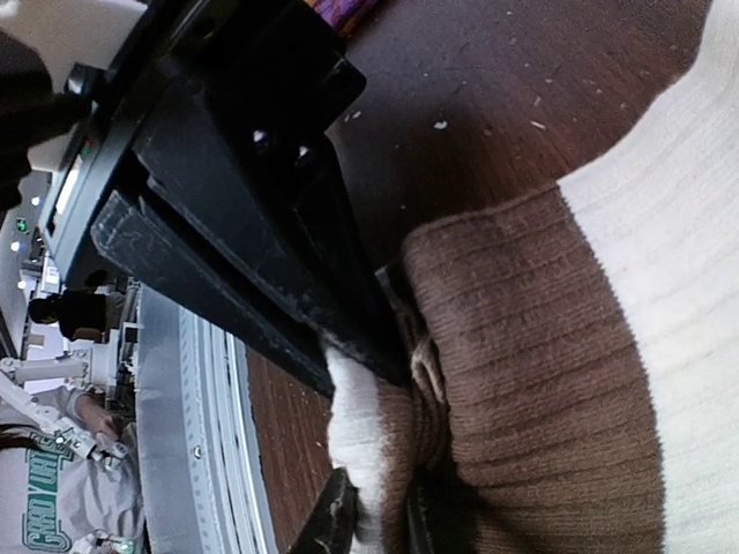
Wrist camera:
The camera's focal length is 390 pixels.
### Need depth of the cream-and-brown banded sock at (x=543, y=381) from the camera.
I'd say 2.9 in.

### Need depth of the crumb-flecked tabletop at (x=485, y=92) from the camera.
I'd say 3.9 in.

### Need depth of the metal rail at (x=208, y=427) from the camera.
I'd say 9.3 in.

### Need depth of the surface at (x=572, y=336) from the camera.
I'd say 2.8 in.

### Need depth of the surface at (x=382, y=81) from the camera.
I'd say 5.4 in.

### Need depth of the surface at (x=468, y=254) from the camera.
I'd say 3.3 in.

